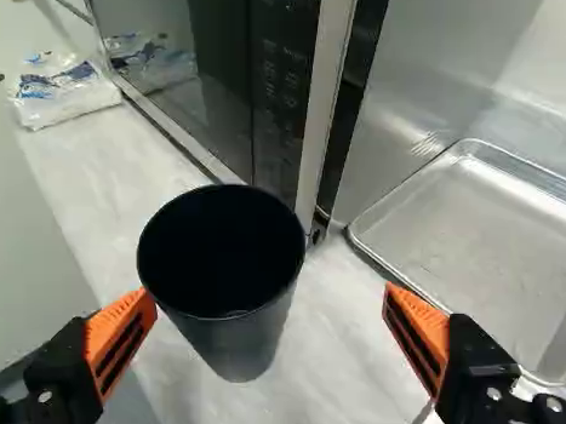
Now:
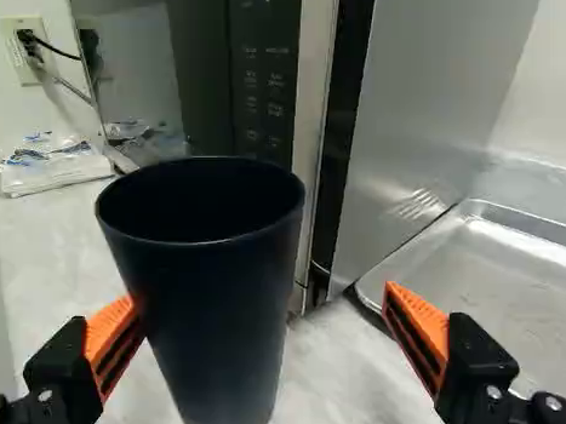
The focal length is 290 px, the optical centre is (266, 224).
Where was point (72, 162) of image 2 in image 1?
[81, 92]
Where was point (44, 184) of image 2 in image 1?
[60, 116]
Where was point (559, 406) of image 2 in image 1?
on the gripper
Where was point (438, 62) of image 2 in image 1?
[444, 40]
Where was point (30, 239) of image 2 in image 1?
[66, 176]
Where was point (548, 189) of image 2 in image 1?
[541, 134]
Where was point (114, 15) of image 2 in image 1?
out of view
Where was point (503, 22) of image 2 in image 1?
out of view
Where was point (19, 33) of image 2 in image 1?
out of view
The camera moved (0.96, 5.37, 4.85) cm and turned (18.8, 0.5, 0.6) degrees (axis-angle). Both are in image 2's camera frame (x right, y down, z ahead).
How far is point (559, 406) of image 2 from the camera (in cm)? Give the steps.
In image 1: it moves with the camera, so can't triangulate
Depth by eye ~ 9.7 cm
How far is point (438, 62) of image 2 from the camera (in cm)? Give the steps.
In image 1: (444, 40)
Lens distortion: small
Corrected for the turn = (444, 40) rotated by (-18.8, -0.5, -0.6) degrees = (416, 153)
Parallax in y = 153 - 62 = 91 px
Pixels from centre = 153 - 224 = -71 px
Depth = (focal length * move down - pixels from centre * move ahead) / parallax = (290 * 5.37 - (-71) * 4.85) / 91 = (1557.3 - (-344.35)) / 91 = 1901.65 / 91 = 20.9 cm
